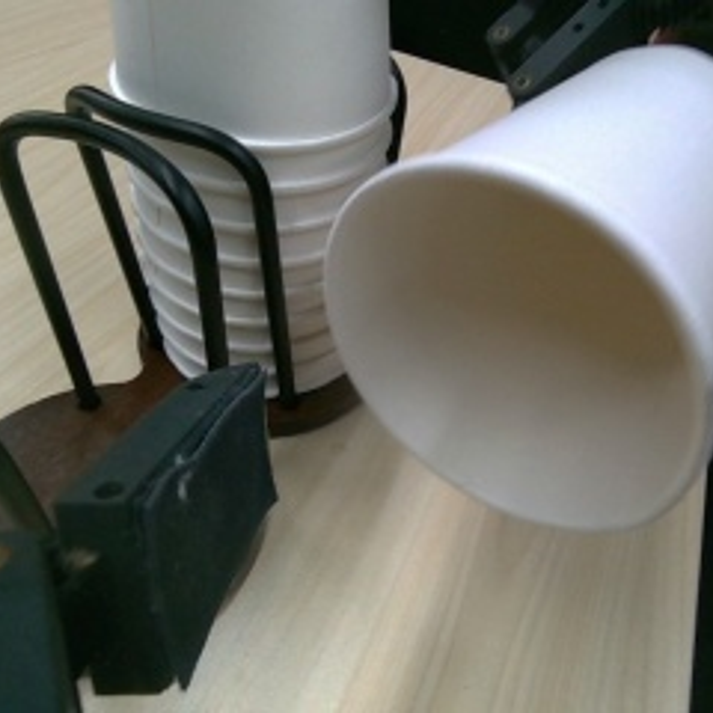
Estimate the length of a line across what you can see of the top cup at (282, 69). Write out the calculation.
True span ≈ 7.6 cm
Edges: (117, 69), (387, 69)
Span in the image = 387 - 117 = 270 px
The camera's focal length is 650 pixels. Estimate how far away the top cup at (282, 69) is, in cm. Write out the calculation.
Distance from the camera = focal length · true span / span in the image = 650 · 7.6 / 270 = 18.3 cm
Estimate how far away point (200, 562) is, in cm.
7.9
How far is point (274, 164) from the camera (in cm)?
18.7
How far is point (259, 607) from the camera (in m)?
0.215
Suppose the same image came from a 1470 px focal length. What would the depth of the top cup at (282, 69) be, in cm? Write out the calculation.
Distance from the camera = focal length · true span / span in the image = 1470 · 7.6 / 270 = 41.4 cm
